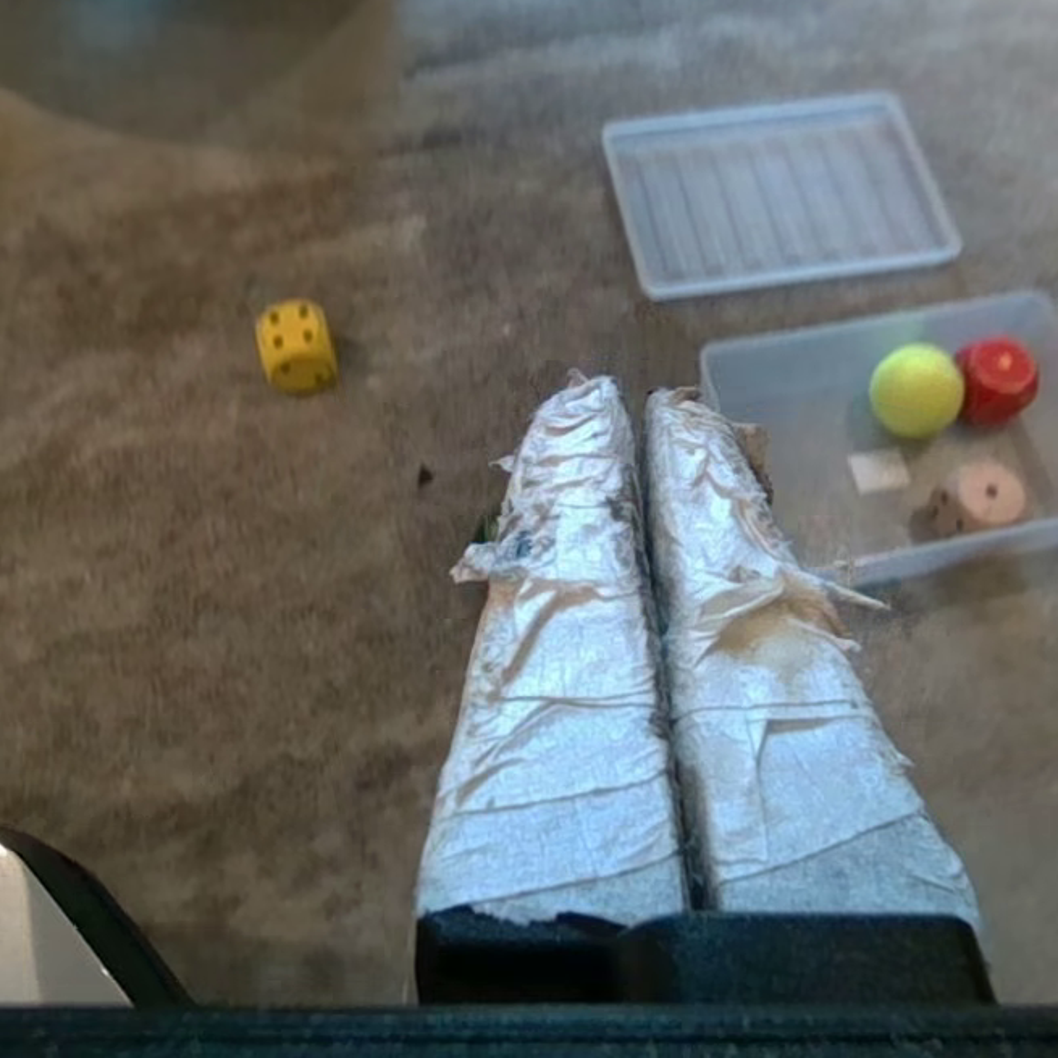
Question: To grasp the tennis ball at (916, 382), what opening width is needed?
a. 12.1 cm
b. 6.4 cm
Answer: b

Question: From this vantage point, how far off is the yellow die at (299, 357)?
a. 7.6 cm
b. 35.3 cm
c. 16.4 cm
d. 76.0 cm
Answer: d

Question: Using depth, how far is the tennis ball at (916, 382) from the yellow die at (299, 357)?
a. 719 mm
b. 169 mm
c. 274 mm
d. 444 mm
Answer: d

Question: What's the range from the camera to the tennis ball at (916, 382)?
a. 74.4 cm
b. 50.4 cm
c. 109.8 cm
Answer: a

